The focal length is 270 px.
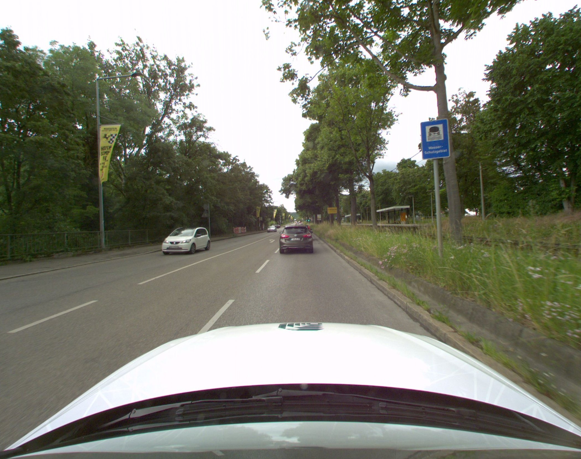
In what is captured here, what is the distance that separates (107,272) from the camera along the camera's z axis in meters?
8.94

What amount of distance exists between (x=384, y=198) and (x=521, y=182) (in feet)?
119

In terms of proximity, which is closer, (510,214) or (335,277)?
(335,277)

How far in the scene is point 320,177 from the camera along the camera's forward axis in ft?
75.0

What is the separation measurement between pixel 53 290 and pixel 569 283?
928 centimetres

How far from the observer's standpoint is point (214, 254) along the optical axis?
13.8m

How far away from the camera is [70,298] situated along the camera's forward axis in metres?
5.77

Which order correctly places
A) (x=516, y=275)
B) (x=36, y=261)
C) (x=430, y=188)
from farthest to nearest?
(x=430, y=188), (x=36, y=261), (x=516, y=275)

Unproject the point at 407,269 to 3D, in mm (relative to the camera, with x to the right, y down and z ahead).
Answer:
(2573, 864, 5825)

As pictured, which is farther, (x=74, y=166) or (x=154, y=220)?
(x=154, y=220)

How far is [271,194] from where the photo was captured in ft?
251

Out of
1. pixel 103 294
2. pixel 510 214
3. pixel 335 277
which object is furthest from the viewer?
pixel 510 214

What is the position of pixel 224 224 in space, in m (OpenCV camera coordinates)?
(-9.66, -0.79, 39.63)

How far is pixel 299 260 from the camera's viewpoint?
1101cm

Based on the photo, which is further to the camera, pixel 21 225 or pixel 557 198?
pixel 557 198

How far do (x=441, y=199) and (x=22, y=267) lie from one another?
4287 cm

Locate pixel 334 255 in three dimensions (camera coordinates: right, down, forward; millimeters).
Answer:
(2082, 1203, 12613)

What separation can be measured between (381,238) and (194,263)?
7202 mm

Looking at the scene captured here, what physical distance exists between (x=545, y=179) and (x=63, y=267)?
29710mm

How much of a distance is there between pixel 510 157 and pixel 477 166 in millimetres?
10546

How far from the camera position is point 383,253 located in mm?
8115

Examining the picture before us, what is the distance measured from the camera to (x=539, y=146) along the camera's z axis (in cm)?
1630

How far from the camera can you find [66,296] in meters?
5.92
